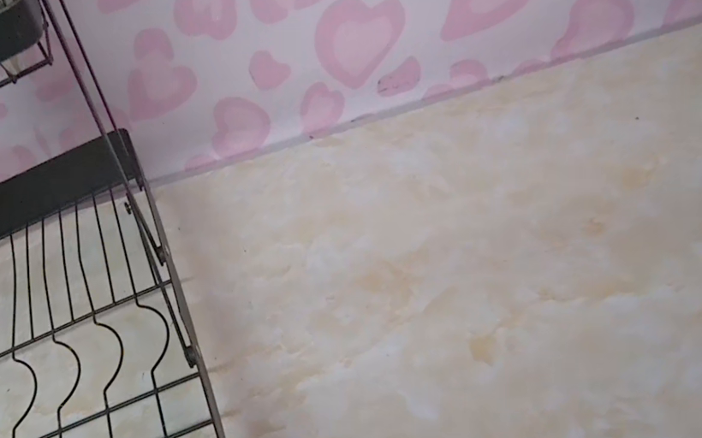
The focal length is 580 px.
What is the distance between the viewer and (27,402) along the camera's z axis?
353 millimetres

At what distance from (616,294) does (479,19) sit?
26.4 cm

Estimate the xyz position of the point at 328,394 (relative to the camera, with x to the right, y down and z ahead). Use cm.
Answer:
(-1.4, 10.3, 36.4)

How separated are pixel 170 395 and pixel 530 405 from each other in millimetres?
206

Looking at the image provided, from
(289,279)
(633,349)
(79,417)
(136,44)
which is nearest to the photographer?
(79,417)

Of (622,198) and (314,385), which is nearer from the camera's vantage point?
(314,385)

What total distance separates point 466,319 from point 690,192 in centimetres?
16.0

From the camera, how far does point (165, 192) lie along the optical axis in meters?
0.534

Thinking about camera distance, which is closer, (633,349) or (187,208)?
(633,349)

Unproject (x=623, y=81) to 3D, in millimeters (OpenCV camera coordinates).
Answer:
(189, -89, 546)

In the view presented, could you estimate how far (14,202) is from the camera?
475 mm

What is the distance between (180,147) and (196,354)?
295 millimetres

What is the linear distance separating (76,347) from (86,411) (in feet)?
0.195

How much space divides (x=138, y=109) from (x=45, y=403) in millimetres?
286

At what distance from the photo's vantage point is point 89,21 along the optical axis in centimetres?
48.2

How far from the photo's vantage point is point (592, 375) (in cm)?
36.5

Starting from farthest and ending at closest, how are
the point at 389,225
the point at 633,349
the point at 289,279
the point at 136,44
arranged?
the point at 136,44 → the point at 389,225 → the point at 289,279 → the point at 633,349

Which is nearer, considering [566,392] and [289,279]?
[566,392]

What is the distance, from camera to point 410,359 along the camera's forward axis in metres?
0.379

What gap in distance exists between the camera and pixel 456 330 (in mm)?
393

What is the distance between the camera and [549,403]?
353 mm

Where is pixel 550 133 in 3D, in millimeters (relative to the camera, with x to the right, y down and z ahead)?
(136, -54, 515)

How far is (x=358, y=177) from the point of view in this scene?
1.670 ft
